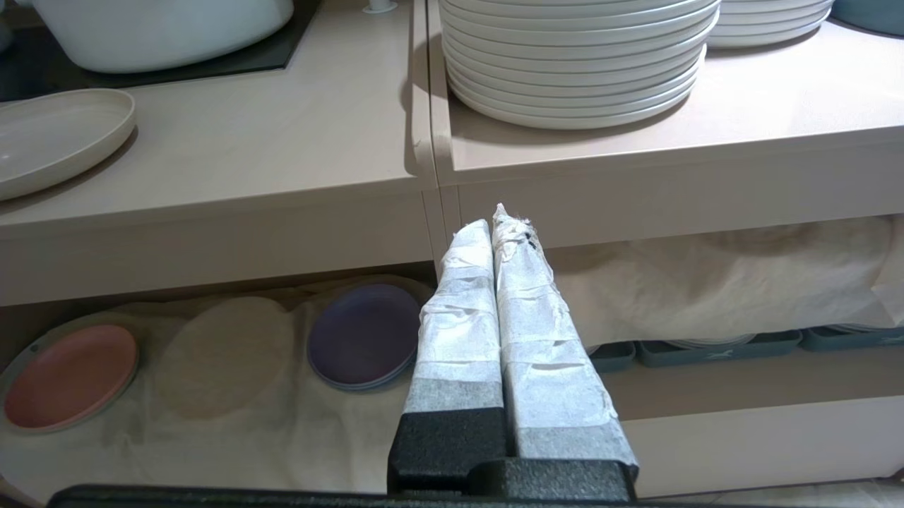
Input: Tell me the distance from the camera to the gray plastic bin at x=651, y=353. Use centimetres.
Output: 72.8 cm.
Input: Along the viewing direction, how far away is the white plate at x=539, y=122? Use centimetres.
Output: 37.2 cm.
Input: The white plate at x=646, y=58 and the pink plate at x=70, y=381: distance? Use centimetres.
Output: 97.3 cm.
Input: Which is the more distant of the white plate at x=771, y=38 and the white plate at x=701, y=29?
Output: The white plate at x=771, y=38.
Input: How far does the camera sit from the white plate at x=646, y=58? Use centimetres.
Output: 33.8 cm.
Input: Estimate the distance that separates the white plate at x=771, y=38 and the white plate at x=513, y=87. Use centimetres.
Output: 29.1 cm.
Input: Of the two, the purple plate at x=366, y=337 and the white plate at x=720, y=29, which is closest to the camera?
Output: The white plate.
